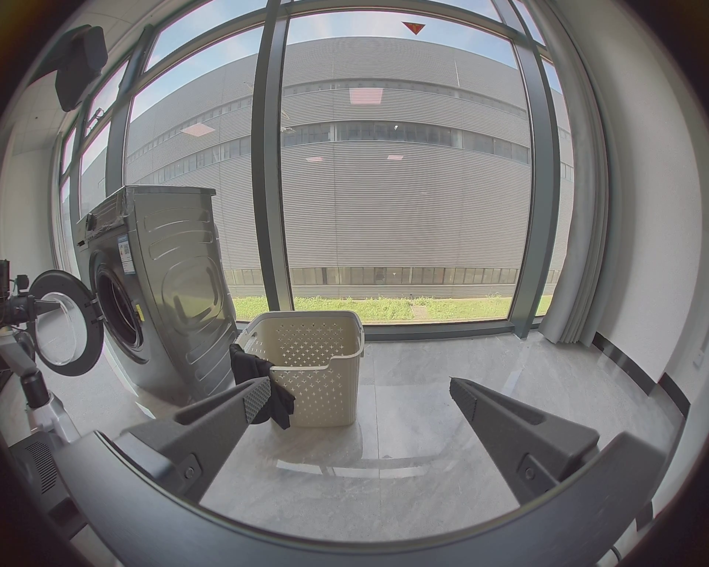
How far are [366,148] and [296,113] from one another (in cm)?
39.5

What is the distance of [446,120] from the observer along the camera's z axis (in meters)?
0.701

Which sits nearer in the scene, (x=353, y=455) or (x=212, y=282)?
(x=353, y=455)

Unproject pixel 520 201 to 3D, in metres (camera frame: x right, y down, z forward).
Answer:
(0.938, -0.465, 0.823)

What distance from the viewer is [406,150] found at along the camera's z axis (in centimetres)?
77.7

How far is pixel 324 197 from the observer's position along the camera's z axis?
870 mm

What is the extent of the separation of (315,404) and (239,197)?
3.326ft

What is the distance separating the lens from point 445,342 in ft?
3.422

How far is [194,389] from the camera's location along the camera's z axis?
510 mm

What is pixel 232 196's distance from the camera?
85.8cm

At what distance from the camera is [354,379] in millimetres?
506

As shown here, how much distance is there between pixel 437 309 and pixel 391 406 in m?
0.628

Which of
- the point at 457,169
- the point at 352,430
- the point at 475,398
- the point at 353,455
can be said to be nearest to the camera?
the point at 475,398

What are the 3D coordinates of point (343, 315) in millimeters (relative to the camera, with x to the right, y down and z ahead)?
(-44, 118, 688)

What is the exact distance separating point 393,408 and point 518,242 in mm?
1127

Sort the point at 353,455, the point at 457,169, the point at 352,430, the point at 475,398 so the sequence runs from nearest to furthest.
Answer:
the point at 475,398
the point at 353,455
the point at 352,430
the point at 457,169

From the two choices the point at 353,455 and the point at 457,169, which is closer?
the point at 353,455

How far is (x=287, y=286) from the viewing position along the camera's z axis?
1019mm

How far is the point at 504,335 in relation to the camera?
103.3 centimetres

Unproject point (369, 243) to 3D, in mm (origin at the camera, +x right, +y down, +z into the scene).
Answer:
(72, -197, 945)

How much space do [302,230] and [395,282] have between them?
1.820ft

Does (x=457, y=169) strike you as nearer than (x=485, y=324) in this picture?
Yes

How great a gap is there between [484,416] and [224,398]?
4.57 inches
